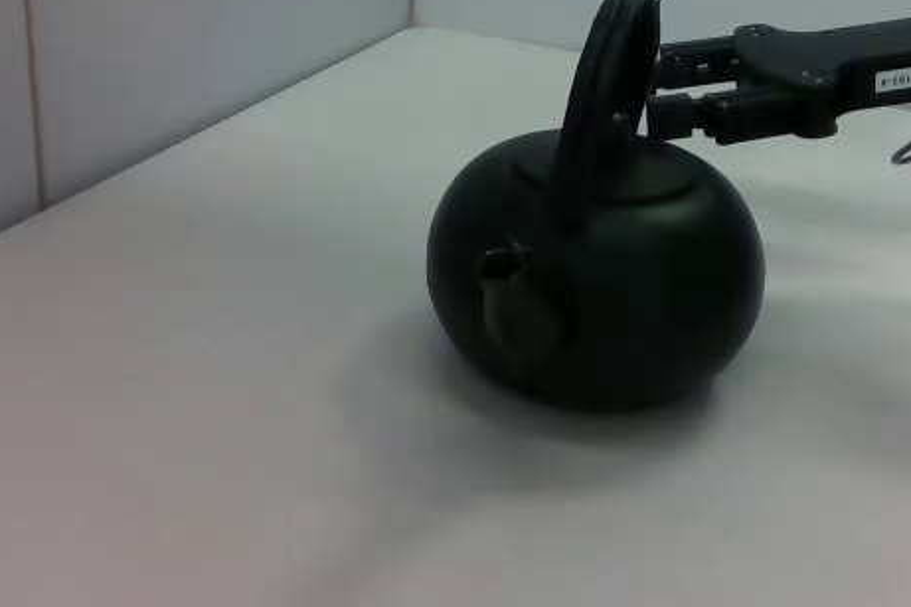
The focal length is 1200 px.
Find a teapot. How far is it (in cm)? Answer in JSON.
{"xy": [595, 261], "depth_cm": 42.5}
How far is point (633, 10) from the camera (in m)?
0.44
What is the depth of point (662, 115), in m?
0.50
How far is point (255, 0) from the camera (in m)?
0.74
